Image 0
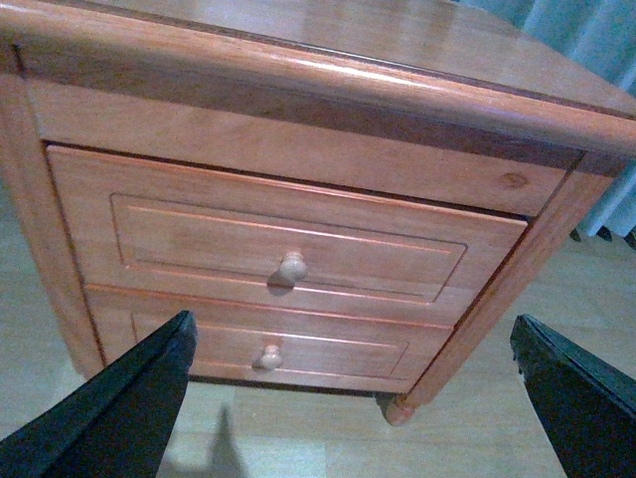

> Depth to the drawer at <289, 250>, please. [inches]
roughly 13.0 inches
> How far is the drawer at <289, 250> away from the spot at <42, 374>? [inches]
roughly 17.4 inches
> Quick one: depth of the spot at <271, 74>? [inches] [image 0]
roughly 8.9 inches
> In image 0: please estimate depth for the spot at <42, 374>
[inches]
roughly 21.1 inches
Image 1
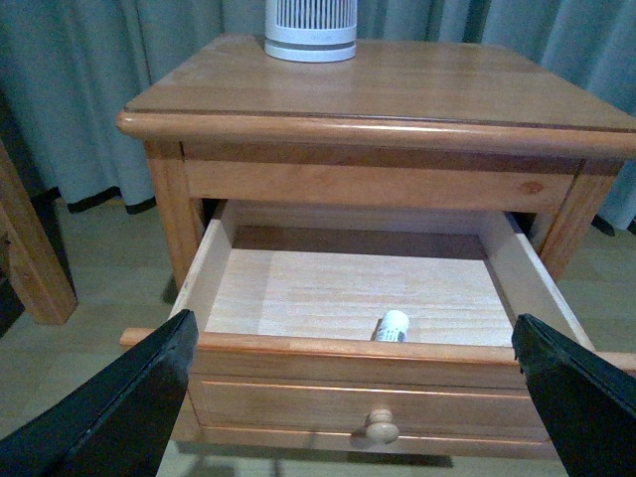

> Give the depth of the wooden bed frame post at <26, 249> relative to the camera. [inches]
roughly 26.6 inches
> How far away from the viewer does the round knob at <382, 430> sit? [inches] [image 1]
roughly 11.8 inches
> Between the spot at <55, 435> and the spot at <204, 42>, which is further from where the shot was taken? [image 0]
the spot at <204, 42>
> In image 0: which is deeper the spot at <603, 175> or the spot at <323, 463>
the spot at <323, 463>
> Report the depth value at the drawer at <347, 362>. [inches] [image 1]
roughly 10.7 inches
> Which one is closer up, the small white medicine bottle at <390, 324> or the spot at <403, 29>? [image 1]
the small white medicine bottle at <390, 324>
